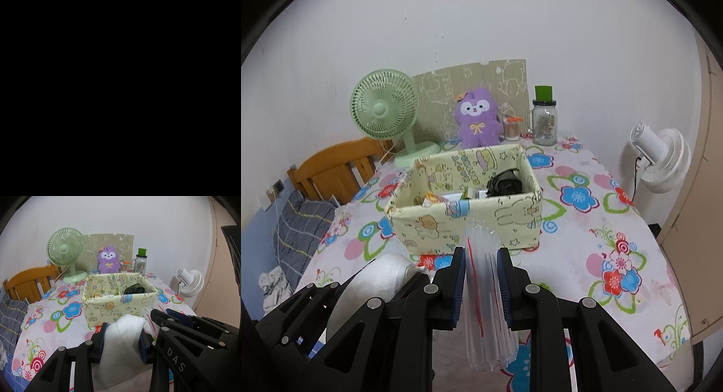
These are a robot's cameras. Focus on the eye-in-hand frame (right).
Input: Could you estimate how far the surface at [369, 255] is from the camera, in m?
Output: About 0.29 meters
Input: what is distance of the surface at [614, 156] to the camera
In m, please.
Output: About 0.65 meters
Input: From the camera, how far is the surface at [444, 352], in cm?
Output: About 16 centimeters
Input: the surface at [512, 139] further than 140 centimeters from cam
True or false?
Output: False
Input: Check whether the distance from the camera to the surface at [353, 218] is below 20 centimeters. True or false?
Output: False
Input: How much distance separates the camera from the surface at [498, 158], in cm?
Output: About 32 centimeters
